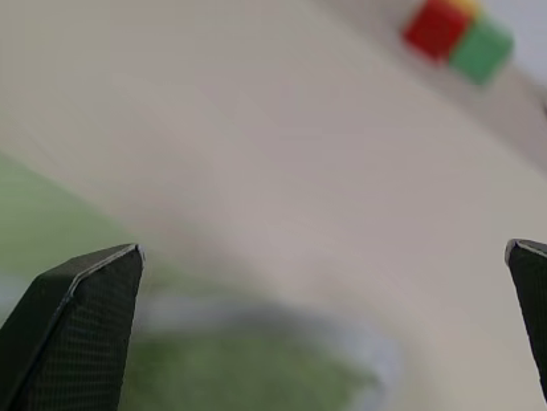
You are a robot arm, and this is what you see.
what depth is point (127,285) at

Close to 3.7 in.

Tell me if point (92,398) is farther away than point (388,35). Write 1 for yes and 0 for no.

0

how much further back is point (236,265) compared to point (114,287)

That's about 3.3 in.

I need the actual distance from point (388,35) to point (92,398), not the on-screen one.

Best guess: 16.2 in.

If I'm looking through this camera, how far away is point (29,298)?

Its depth is about 2.8 in.

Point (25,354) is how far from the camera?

About 2.4 in from the camera.

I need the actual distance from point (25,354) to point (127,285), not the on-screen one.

Roughly 1.3 in in a straight line.

